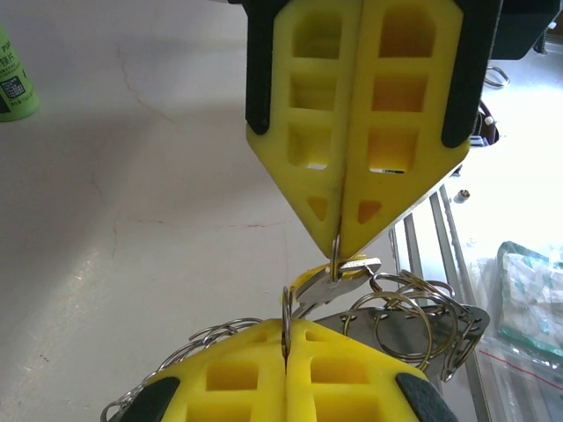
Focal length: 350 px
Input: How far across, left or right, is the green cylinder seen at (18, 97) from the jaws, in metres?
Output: The side offset from the fingertips to the green cylinder seen at (18, 97) works out to 0.249 m left.
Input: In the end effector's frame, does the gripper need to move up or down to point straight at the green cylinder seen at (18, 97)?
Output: In gripper coordinates, the vertical direction toward the green cylinder seen at (18, 97) is up.
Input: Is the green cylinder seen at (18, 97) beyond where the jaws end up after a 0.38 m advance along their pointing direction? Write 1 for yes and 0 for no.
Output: 0
